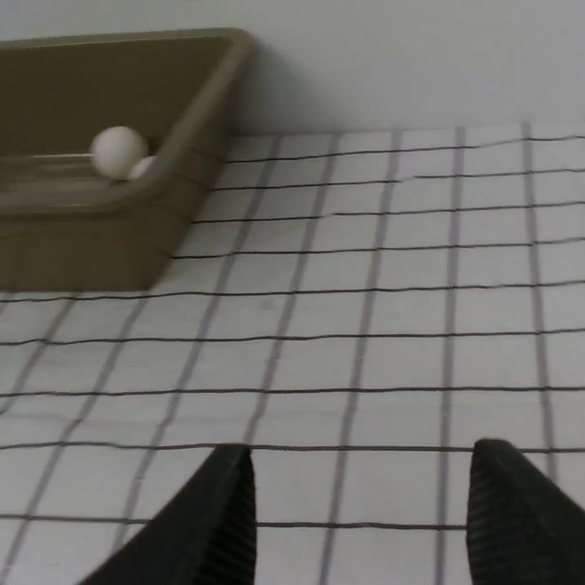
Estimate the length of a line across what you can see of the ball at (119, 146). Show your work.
Actual size ~ 4.3 cm
Edges: (99, 172), (134, 130)
Size in pixels = sqrt((134 - 99)**2 + (172 - 130)**2) = 55 px
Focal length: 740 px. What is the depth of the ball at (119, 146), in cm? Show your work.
Distance from the camera = focal length * actual size / size in pixels = 740 * 4.3 / 55 = 57.9 cm
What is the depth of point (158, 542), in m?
0.085
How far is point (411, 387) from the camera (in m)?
0.378
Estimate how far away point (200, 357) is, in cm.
41.6
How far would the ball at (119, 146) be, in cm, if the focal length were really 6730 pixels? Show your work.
Distance from the camera = focal length * actual size / size in pixels = 6730 * 4.3 / 55 = 526.2 cm
